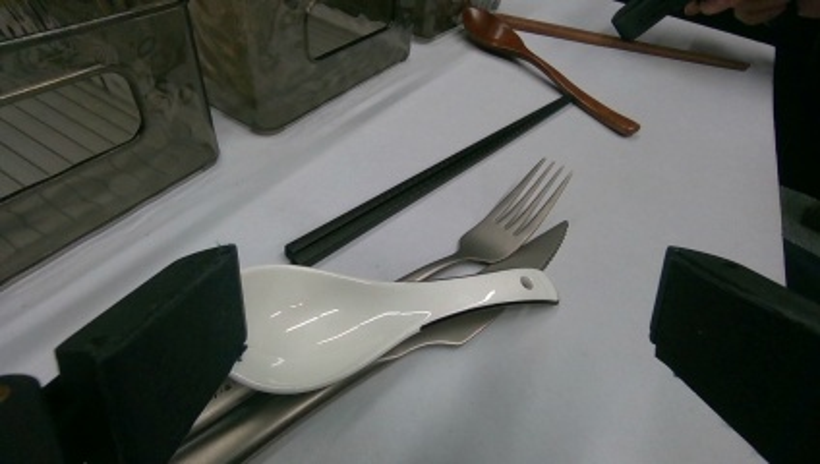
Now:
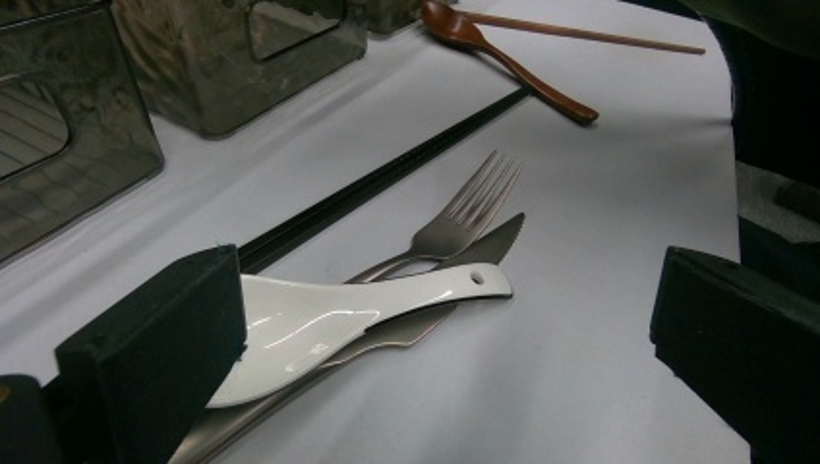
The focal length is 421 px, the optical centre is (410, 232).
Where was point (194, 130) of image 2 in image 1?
[246, 124]
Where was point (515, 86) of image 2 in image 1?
[556, 94]
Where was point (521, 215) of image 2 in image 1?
[564, 223]
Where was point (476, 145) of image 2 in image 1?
[519, 152]
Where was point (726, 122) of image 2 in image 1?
[767, 138]
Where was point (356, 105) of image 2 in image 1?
[401, 106]
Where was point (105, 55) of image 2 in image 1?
[178, 49]
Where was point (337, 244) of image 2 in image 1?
[386, 242]
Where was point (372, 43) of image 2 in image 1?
[415, 46]
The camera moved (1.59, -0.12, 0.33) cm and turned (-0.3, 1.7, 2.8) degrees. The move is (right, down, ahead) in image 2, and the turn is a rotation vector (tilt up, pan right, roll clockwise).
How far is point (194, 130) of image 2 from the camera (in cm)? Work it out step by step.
Same point in image 1: (246, 124)
Lens distortion: small
Corrected for the turn = (246, 124) rotated by (0.3, -1.7, -2.8) degrees = (226, 129)
Shift in x = 226 - 194 = 32 px
Pixels from centre = 226 - 410 = -184 px
Depth = (focal length · move right - pixels from centre · move ahead) / shift = (421 · 1.59 - (-184) · 0.33) / 32 = (669.39 - (-60.72)) / 32 = 730.11 / 32 = 22.8 cm
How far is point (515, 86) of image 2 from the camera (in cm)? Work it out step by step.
Same point in image 1: (556, 94)
Lens distortion: small
Corrected for the turn = (556, 94) rotated by (0.3, -1.7, -2.8) degrees = (536, 86)
Shift in x = 536 - 515 = 21 px
Pixels from centre = 536 - 410 = 126 px
Depth = (focal length · move right - pixels from centre · move ahead) / shift = (421 · 1.59 - 126 · 0.33) / 21 = (669.39 - 41.58) / 21 = 627.81 / 21 = 29.9 cm
